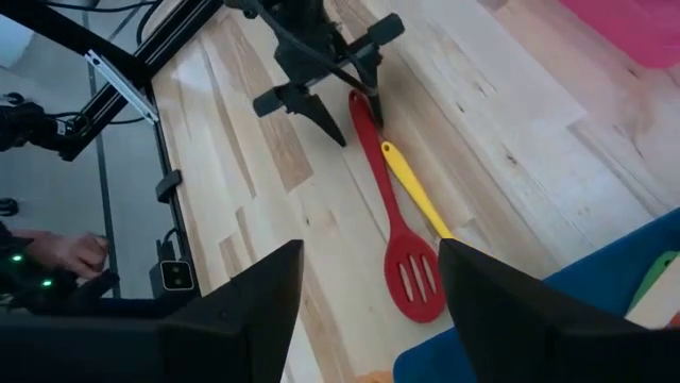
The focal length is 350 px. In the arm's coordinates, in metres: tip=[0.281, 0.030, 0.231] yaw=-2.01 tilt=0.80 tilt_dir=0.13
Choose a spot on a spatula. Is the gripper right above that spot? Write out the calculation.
Spatula: pixel (411, 272)
Going straight down, the gripper lands at: (480, 281)
Error right in the picture ~ -0.062 m
Error up in the picture ~ 0.009 m
Picture right, in the arm's axes = (cos(yaw), sin(yaw)) = (cos(-2.01), sin(-2.01)) = (-0.425, -0.905)
Picture up, in the arm's axes = (-sin(yaw), cos(yaw)) = (0.905, -0.425)
Move = error right * picture right + error up * picture up = -0.062 * (-0.425, -0.905) + 0.009 * (0.905, -0.425) = (0.034, 0.052) m
New position = tip + move = (0.281, 0.030) + (0.034, 0.052) = (0.315, 0.082) m
Length of the move = sqrt(0.034**2 + 0.052**2) = 0.062 m
Lined up (within 0.02 m)? 0.062 >= 0.02, so no
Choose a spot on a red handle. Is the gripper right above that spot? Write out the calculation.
Red handle: pixel (367, 131)
Going straight down, the gripper lands at: (480, 281)
Error right in the picture ~ -0.104 m
Error up in the picture ~ 0.168 m
Picture right, in the arm's axes = (cos(yaw), sin(yaw)) = (cos(-2.01), sin(-2.01)) = (-0.425, -0.905)
Picture up, in the arm's axes = (-sin(yaw), cos(yaw)) = (0.905, -0.425)
Move = error right * picture right + error up * picture up = -0.104 * (-0.425, -0.905) + 0.168 * (0.905, -0.425) = (0.196, 0.023) m
New position = tip + move = (0.281, 0.030) + (0.196, 0.023) = (0.477, 0.053) m
Length of the move = sqrt(0.196**2 + 0.023**2) = 0.197 m
Lined up (within 0.02 m)? 0.197 >= 0.02, so no
